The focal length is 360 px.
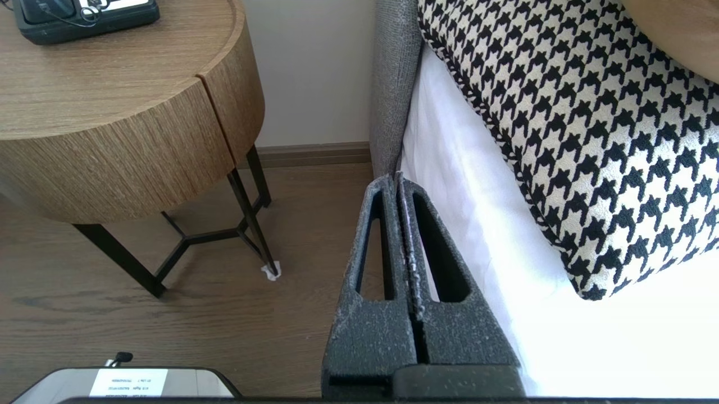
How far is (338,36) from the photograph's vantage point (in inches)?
33.21

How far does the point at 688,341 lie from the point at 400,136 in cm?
53.9

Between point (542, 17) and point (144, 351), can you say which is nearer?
point (542, 17)

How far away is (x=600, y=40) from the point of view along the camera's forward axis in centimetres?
27.3

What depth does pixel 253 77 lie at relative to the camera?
20.60 inches

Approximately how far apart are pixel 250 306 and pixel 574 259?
798 mm

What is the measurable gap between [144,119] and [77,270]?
770 mm

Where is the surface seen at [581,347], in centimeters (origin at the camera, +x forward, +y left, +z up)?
(27.1, -16.8, -11.0)

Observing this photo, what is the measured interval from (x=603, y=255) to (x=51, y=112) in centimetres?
52.7

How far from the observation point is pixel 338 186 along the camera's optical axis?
43.86 inches

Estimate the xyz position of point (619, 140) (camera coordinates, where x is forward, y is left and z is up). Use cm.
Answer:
(24.6, -17.8, 4.3)

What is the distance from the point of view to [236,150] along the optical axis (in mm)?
551

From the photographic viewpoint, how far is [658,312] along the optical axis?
0.28 m

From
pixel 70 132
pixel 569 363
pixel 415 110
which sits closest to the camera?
pixel 569 363

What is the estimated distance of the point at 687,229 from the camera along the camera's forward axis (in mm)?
240

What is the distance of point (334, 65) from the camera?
0.91 meters

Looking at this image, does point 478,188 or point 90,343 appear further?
point 90,343
